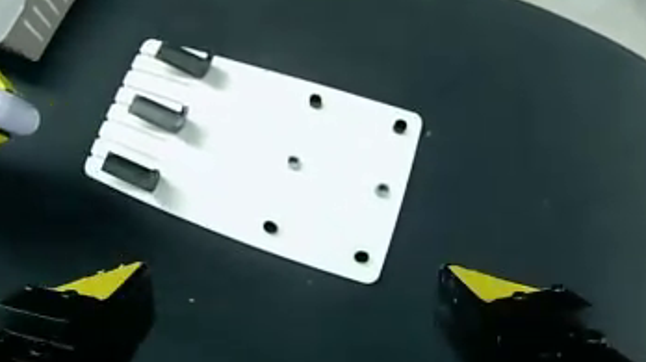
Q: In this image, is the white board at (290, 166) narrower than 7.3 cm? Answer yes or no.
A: No
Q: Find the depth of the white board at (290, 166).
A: The camera sees the white board at (290, 166) at a depth of 0.343 m.
